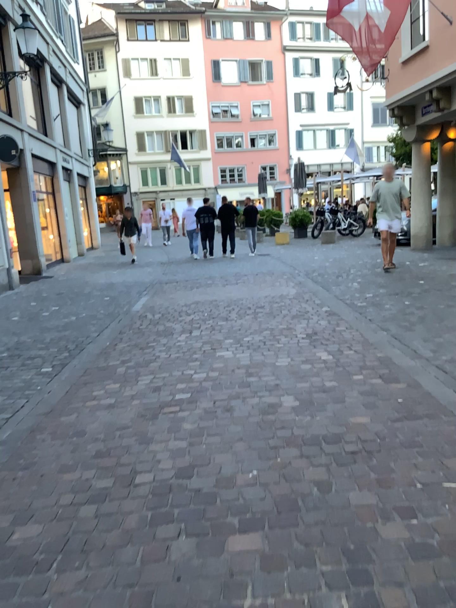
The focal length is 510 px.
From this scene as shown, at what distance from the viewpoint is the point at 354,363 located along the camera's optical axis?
12.8 feet

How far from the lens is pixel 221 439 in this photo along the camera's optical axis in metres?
2.78

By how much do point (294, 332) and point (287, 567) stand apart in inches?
129

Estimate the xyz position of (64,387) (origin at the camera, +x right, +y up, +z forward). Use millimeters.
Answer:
(-1284, -708, 3992)

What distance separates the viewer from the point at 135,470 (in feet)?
8.30

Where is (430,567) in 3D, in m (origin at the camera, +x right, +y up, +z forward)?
(0.68, -0.90, 1.69)

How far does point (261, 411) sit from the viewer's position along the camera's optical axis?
10.2 feet

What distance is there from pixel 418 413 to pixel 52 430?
223 cm

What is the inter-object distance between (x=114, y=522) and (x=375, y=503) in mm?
1077

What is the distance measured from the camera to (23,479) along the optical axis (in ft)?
8.49

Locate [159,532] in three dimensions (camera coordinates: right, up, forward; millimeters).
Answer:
(-268, -928, 2002)

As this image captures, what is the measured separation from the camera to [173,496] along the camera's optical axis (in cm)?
225

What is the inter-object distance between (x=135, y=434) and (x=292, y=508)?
3.91 ft

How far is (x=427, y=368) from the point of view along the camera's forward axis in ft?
12.3

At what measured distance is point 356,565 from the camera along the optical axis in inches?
67.7

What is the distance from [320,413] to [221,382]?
916 millimetres

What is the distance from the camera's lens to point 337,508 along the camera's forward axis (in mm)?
2053
